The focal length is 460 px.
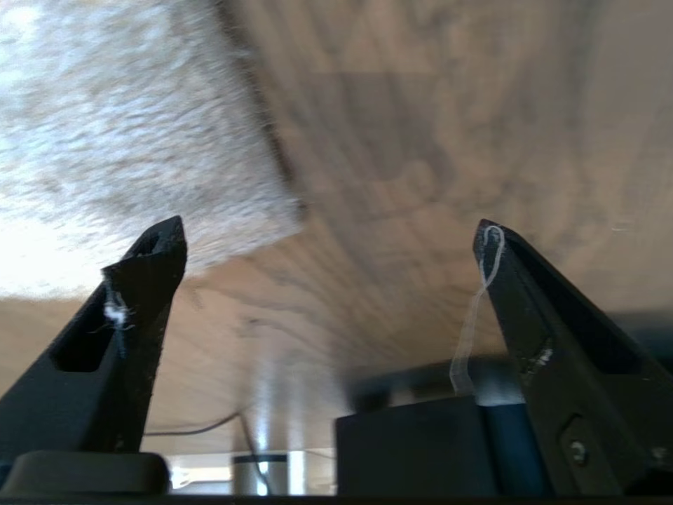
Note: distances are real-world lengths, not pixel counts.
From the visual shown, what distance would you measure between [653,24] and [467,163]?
0.081 m

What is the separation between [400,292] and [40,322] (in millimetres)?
284

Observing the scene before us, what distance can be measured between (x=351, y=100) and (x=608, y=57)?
95 mm

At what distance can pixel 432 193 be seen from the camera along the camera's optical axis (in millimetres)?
241

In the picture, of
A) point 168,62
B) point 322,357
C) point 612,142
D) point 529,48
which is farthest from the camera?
point 322,357

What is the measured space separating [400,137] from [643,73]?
0.306 ft

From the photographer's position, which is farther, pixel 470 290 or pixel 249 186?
pixel 470 290

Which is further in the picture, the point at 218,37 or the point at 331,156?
the point at 331,156

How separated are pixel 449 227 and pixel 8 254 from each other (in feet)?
0.785

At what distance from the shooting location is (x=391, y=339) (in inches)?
17.51

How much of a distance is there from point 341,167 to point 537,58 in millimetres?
88

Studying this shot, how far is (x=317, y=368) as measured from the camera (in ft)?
1.688

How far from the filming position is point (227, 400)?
0.616 meters

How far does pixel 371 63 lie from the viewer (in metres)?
0.165

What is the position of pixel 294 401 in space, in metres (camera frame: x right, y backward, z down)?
(-0.061, -0.638, 0.213)

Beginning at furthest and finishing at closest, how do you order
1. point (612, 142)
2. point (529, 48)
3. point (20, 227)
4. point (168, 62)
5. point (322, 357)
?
point (322, 357), point (612, 142), point (20, 227), point (529, 48), point (168, 62)

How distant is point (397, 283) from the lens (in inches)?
13.23

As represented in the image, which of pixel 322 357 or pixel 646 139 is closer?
pixel 646 139

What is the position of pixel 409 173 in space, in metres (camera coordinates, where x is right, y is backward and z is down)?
(0.035, -0.225, -0.038)

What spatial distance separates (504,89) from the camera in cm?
18.3

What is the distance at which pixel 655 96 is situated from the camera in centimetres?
19.7

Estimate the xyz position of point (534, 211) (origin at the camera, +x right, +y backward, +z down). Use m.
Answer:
(0.111, -0.267, -0.023)

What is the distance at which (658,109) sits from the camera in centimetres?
20.3
